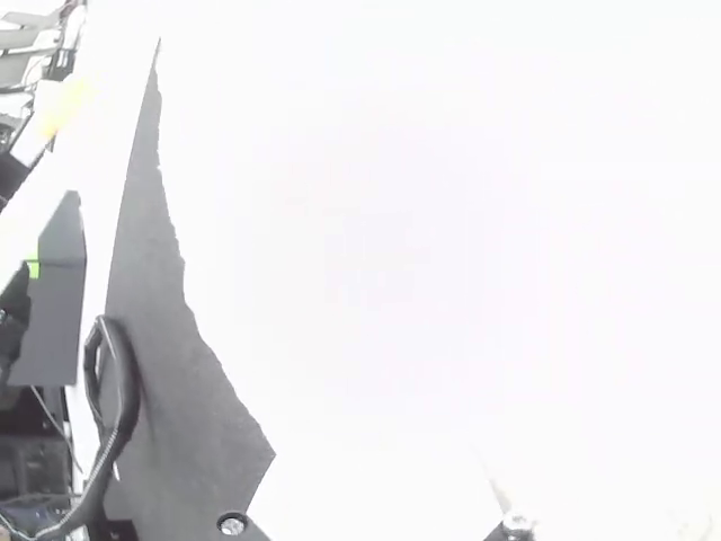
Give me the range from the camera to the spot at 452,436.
12.2 centimeters
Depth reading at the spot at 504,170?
11.4 centimeters
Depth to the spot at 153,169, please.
35.7 centimeters
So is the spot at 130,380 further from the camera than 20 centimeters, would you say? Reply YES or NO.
YES
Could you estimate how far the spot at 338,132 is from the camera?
15.6 centimeters
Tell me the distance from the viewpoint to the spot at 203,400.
26.6 centimeters
